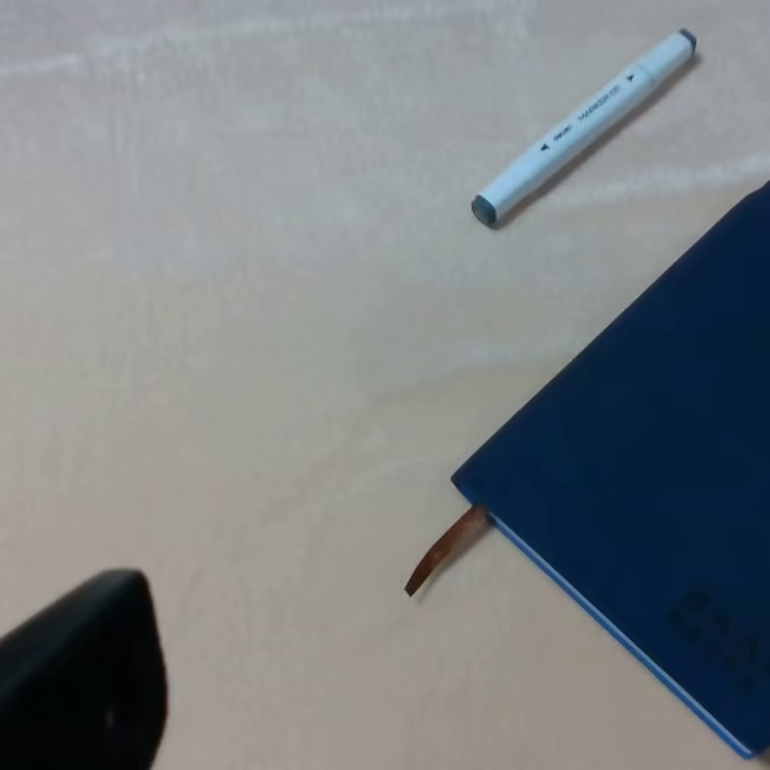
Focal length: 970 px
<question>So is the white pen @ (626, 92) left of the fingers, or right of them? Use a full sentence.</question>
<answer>Relative to my fingers, the white pen @ (626, 92) is on my right.</answer>
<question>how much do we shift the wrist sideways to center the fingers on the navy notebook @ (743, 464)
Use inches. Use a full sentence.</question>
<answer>Taken left-right from the claw, the navy notebook @ (743, 464) is located 3.4 in to the right.</answer>
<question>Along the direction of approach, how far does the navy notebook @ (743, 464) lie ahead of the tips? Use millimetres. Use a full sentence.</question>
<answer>In the pointing direction, the distance still to close between the jaws and the navy notebook @ (743, 464) is 240 mm.</answer>
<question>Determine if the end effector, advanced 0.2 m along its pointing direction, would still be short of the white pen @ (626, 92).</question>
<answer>Yes.</answer>
